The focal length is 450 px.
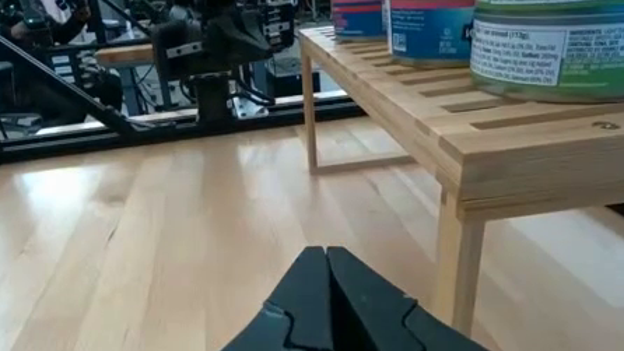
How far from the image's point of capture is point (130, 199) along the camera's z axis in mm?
543

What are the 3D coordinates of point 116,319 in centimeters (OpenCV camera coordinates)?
(-15.4, 11.4, 34.1)

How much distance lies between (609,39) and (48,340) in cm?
38.8

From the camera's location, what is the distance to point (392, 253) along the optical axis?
39.9 centimetres

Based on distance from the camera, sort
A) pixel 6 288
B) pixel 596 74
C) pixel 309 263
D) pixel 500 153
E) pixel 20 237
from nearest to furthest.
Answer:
pixel 309 263, pixel 500 153, pixel 596 74, pixel 6 288, pixel 20 237

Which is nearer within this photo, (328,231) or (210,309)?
(210,309)

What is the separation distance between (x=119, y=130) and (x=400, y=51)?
0.579 metres

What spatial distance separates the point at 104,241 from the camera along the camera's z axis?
456 millimetres

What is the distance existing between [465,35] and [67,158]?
25.03 inches

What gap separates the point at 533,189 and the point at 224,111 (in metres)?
0.625

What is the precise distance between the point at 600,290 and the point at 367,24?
0.295m

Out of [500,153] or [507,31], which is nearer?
[500,153]

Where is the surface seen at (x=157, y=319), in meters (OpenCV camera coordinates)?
(-0.120, 0.112, 0.339)

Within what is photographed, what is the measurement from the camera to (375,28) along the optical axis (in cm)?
43.5

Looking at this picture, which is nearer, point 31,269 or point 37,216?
point 31,269

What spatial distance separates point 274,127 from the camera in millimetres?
762

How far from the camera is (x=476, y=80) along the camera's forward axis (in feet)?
0.776

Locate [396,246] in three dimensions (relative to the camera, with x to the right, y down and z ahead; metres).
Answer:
(0.074, 0.064, 0.411)

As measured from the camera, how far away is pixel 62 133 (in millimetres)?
753

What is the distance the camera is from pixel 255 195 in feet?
1.736

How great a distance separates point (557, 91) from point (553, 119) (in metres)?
0.024

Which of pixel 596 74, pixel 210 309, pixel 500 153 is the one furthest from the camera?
pixel 210 309

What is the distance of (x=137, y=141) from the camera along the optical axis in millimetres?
726
